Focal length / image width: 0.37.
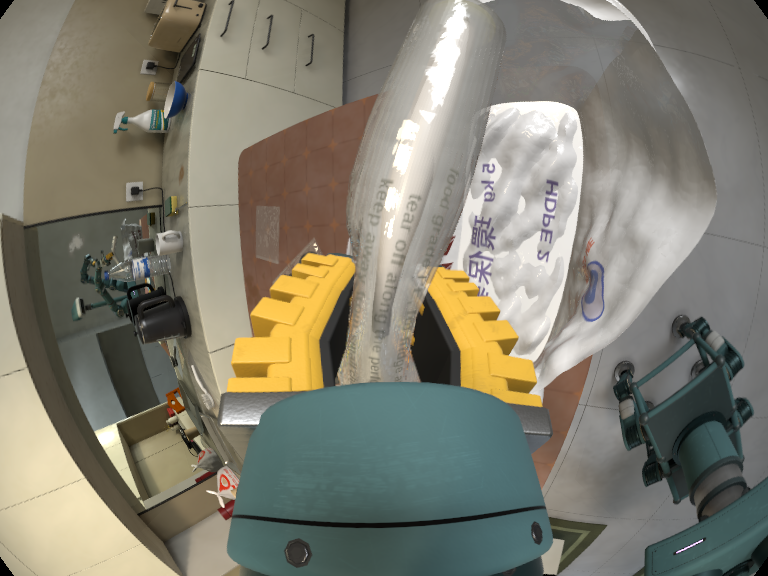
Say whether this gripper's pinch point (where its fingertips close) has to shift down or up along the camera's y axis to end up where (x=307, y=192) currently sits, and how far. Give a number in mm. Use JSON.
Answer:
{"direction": "up", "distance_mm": 200}

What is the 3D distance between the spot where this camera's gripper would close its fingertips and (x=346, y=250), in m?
0.403

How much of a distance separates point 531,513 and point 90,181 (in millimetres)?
1457

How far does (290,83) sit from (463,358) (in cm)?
135.4

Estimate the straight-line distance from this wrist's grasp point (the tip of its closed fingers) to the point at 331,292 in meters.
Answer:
0.031

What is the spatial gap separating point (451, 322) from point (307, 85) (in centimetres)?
140.4

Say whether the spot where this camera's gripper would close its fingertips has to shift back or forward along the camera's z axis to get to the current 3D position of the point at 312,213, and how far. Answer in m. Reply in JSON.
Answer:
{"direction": "forward", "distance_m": 0.421}

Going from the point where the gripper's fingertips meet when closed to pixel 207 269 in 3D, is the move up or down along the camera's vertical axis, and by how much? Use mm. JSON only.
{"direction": "up", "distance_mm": 70}

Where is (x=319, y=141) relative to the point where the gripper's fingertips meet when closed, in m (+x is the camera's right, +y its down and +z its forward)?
(-0.126, -0.294, 0.375)

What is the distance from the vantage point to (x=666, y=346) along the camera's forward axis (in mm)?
721

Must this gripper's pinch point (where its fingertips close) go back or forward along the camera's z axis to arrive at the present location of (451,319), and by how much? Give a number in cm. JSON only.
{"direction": "back", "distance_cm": 2.7}

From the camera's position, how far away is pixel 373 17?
109.5 centimetres

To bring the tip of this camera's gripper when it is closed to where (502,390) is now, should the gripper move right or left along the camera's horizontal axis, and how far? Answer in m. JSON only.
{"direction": "right", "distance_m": 0.032}

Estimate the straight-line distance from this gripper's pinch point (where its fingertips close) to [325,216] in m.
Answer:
0.442

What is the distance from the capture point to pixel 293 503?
30 millimetres

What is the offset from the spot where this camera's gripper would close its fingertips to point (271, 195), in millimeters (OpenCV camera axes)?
(-264, -224, 486)

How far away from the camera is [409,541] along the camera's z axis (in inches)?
0.95

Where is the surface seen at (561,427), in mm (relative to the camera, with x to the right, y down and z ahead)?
(279, 219, 345)

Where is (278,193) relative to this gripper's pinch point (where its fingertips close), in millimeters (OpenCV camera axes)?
(-240, -222, 470)

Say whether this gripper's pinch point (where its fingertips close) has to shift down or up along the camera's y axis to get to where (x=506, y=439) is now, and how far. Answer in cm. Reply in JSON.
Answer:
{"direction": "down", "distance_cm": 2.0}
